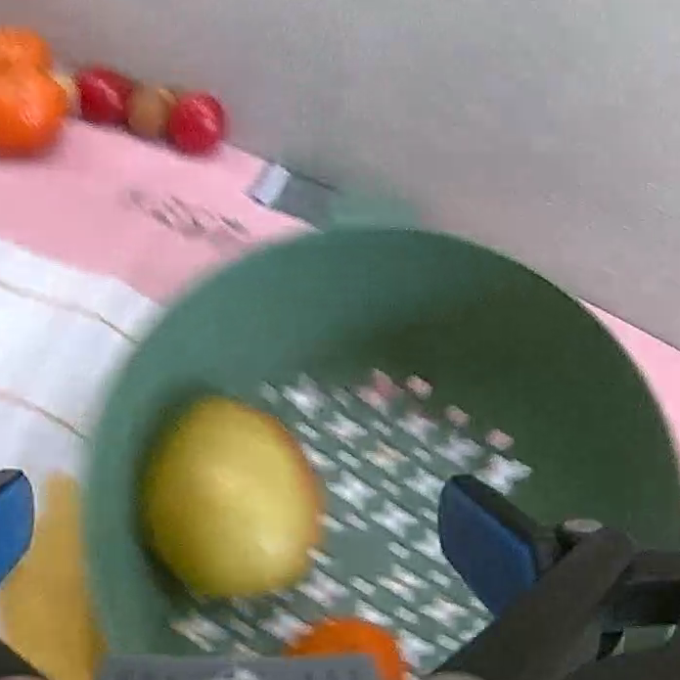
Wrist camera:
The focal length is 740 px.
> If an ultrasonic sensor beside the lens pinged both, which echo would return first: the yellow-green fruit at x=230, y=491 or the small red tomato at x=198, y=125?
the yellow-green fruit
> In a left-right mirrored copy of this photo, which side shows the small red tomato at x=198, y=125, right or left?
right
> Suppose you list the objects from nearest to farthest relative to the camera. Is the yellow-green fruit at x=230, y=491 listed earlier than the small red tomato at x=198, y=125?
yes
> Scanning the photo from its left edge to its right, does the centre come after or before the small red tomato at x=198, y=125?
after
